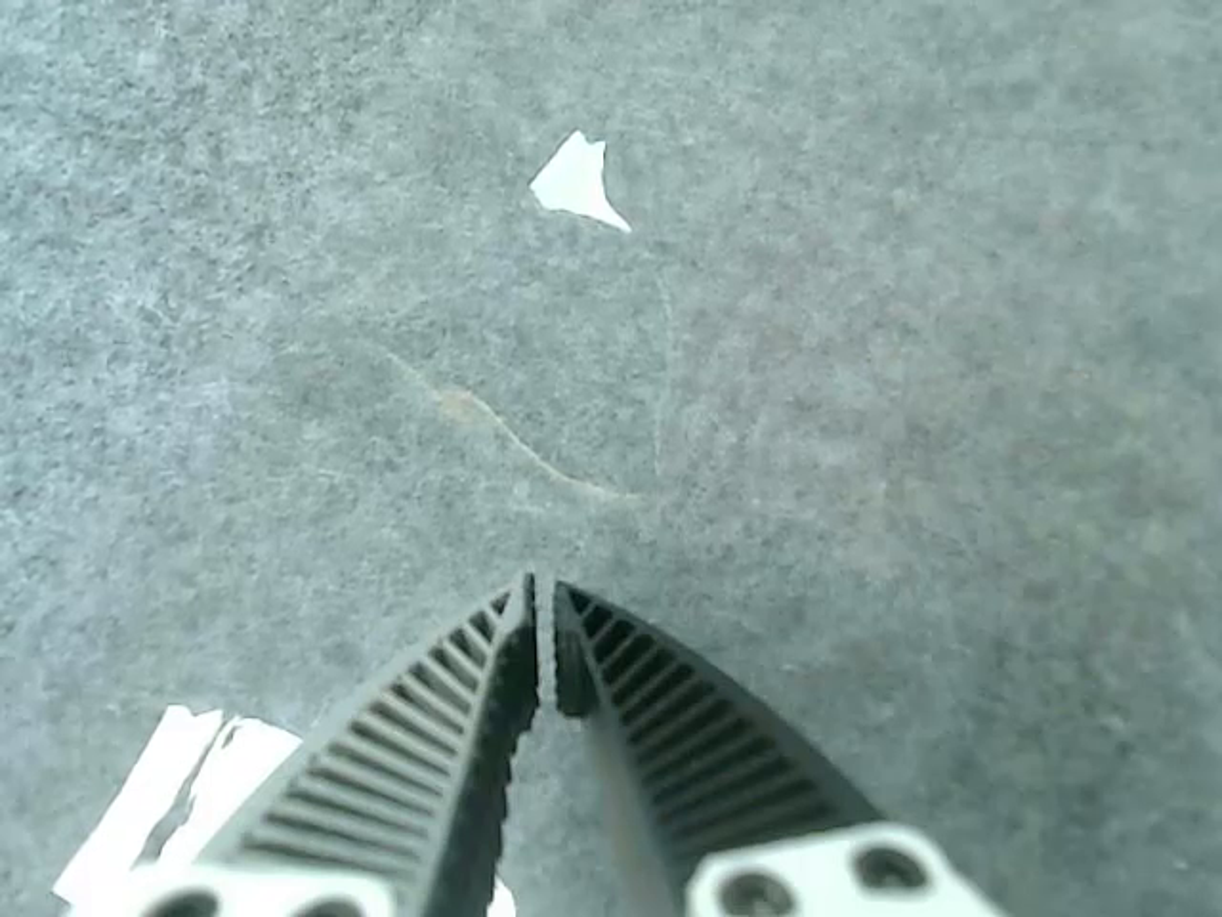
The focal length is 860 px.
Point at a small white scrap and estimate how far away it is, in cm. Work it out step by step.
Pixel: (577, 182)
Edges: (578, 215), (599, 139)
Span in pixels = sqrt((599 - 578)^2 + (215 - 139)^2) = 79 px
True span ≈ 1.6 cm
Distance = focal length * true span / span in pixels = 860 * 1.6 / 79 = 17.4 cm
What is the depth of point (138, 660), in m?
0.14
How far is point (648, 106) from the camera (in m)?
0.17
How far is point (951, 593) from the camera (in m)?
0.14
